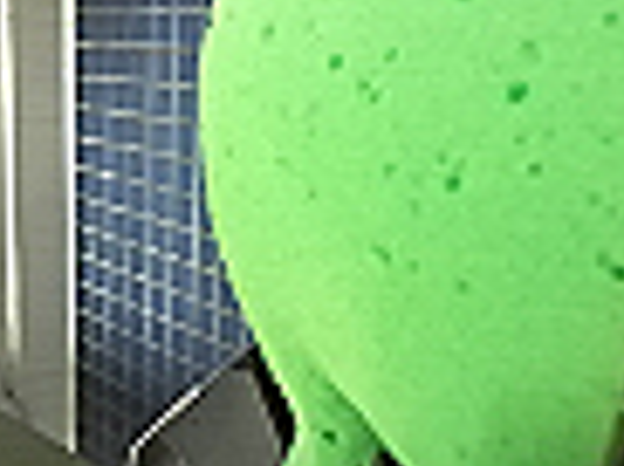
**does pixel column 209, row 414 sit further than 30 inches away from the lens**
no

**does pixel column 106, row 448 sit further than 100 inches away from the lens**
no

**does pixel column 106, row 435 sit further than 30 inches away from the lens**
yes

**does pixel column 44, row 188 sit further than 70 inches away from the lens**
no

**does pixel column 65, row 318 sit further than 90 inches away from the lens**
no

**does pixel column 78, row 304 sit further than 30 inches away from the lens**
yes

